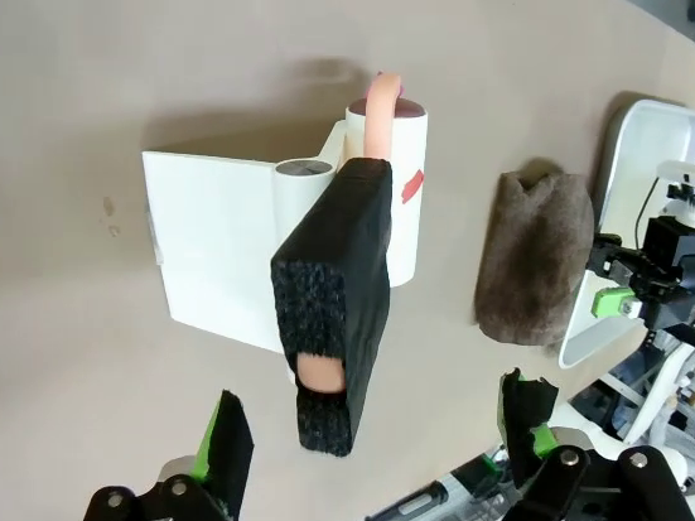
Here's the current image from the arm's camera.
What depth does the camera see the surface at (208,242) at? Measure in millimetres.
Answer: about 220 mm
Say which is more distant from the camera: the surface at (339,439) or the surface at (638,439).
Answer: the surface at (638,439)
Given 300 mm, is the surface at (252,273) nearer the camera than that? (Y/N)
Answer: Y
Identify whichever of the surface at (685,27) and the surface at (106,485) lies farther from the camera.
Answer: the surface at (685,27)
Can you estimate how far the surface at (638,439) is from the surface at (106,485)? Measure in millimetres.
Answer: about 2450 mm
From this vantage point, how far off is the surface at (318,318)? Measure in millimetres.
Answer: about 121 mm
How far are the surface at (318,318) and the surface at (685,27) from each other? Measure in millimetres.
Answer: about 3464 mm
